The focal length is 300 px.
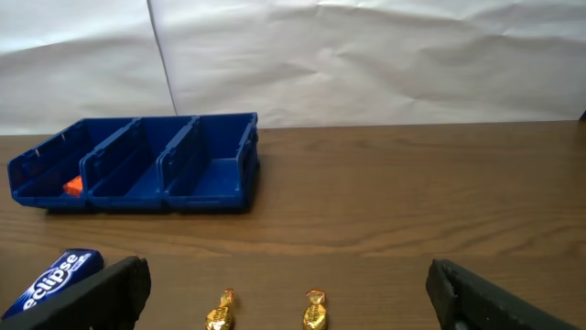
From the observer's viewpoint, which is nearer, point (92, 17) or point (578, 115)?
point (92, 17)

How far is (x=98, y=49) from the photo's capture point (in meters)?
0.543

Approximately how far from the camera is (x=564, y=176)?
42.5 centimetres

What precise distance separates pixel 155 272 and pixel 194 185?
0.485 ft

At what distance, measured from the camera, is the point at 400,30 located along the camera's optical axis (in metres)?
0.502

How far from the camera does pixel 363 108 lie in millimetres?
576

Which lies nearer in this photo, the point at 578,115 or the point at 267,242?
the point at 267,242

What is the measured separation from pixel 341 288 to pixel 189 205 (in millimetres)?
204

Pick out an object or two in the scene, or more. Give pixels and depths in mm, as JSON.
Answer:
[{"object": "gum pack", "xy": [50, 280], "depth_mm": 276}, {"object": "tray", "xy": [211, 187], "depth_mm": 436}]

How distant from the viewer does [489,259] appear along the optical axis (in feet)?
1.003

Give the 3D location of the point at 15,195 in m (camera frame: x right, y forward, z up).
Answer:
(-0.345, 0.371, -0.035)

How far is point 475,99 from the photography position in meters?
0.562

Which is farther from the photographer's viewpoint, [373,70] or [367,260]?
[373,70]

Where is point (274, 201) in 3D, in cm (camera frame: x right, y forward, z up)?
(-2.3, 40.8, -4.5)

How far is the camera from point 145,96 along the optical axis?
0.582m

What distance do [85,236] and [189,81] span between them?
31.8 cm

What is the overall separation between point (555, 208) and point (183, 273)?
44.7cm

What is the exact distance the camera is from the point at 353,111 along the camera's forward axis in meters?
0.580
